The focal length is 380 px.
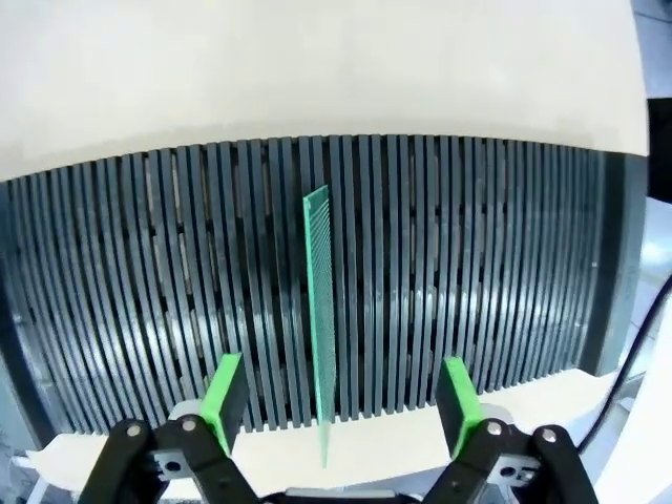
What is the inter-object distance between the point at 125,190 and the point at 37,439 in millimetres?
183

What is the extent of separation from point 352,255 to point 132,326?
13.3 centimetres

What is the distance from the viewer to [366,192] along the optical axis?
19.9cm

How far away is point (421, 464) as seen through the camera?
11.48 inches

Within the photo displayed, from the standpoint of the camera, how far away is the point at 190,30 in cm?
17.7

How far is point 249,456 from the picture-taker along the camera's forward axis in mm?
254

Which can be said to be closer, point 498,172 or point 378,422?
point 498,172

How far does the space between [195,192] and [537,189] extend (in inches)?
8.15

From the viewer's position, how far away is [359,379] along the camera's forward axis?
0.235 metres

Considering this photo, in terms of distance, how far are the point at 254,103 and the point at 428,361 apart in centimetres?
19.2

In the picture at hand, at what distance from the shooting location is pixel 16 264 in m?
0.167

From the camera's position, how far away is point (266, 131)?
20.1cm

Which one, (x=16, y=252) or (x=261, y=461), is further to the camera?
(x=261, y=461)

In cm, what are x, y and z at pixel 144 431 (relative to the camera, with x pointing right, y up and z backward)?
(-5.2, -4.6, -8.6)

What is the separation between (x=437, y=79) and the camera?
0.690ft

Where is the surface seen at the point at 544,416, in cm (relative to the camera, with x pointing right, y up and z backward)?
(20.6, -15.2, -31.0)

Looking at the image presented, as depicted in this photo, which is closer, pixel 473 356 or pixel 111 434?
pixel 111 434

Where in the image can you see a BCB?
(318, 305)
